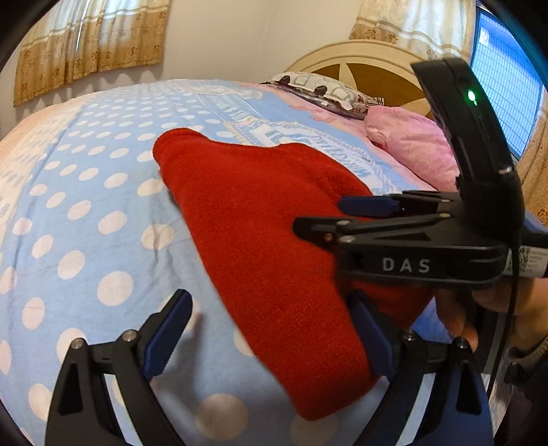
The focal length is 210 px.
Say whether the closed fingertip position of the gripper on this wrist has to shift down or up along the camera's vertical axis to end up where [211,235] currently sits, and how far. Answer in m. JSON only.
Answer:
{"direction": "up", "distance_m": 0.034}

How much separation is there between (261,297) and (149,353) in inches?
2.55

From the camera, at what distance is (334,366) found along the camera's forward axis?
81 mm

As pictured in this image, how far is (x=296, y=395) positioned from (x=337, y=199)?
170 millimetres

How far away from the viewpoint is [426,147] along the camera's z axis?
44.0 cm

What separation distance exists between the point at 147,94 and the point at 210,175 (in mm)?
673

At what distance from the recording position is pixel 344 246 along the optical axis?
9.2 centimetres

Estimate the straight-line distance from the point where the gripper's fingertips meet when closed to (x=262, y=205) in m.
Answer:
0.060

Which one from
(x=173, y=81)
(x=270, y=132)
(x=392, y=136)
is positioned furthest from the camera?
(x=173, y=81)

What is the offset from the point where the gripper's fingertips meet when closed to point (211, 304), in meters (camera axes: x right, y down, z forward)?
(-0.038, 0.013, 0.003)

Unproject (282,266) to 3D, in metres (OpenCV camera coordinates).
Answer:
(0.008, 0.018, 0.117)

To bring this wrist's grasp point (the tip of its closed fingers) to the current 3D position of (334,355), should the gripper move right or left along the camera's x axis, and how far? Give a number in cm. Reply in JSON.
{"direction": "right", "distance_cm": 3.2}

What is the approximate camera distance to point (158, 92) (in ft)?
1.813

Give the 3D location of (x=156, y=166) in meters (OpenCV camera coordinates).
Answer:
(-0.141, -0.086, 0.228)

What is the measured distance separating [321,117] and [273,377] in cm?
72.7

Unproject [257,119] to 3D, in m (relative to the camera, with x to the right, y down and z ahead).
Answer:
(-0.024, -0.266, 0.432)

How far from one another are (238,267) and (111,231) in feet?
0.418

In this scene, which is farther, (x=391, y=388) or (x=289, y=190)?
(x=289, y=190)

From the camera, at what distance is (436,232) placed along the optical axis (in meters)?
0.070

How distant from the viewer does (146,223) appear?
6.50 inches

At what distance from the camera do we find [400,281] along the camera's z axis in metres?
0.076

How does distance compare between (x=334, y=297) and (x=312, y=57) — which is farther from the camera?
(x=312, y=57)

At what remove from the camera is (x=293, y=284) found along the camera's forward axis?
11.0 cm

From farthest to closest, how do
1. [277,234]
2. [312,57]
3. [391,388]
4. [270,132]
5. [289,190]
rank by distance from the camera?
[312,57], [270,132], [289,190], [277,234], [391,388]

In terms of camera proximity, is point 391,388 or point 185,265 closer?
point 391,388

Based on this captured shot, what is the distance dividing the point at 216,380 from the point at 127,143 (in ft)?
1.131

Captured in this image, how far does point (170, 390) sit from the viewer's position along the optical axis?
0.281 feet
